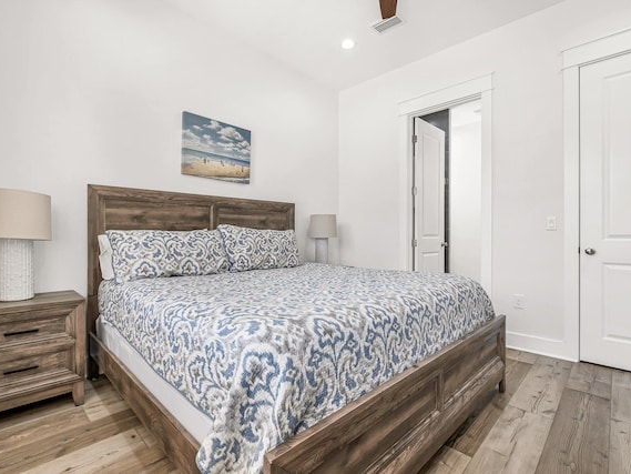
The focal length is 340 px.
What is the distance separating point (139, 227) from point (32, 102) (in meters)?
1.02

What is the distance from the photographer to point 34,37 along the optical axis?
7.05 feet

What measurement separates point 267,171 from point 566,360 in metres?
3.12

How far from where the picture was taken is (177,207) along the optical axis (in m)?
2.79

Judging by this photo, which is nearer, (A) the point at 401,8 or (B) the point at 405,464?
(B) the point at 405,464

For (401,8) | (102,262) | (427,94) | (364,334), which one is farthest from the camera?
(427,94)

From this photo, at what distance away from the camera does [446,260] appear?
15.3ft

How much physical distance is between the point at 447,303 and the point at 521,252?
1.67 m

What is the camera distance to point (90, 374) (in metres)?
2.27

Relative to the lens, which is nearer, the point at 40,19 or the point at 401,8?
the point at 40,19

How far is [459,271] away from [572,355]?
8.88 ft

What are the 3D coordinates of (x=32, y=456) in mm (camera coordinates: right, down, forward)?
(-1271, 986, 1472)

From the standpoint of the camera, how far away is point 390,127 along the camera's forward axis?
153 inches

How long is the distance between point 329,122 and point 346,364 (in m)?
3.68

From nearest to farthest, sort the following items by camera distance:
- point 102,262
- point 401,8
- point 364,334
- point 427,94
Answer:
point 364,334, point 102,262, point 401,8, point 427,94

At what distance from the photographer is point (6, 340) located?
1.72 m

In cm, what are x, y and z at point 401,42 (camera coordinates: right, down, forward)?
(84, -190, 332)

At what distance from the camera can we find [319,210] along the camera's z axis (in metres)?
4.16

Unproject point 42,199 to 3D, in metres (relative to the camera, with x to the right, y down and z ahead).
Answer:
(-1.61, -0.22, 1.93)

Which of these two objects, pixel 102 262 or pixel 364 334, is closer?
pixel 364 334

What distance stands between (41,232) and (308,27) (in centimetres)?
270

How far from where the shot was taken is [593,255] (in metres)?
2.65

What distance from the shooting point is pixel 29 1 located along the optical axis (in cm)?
213
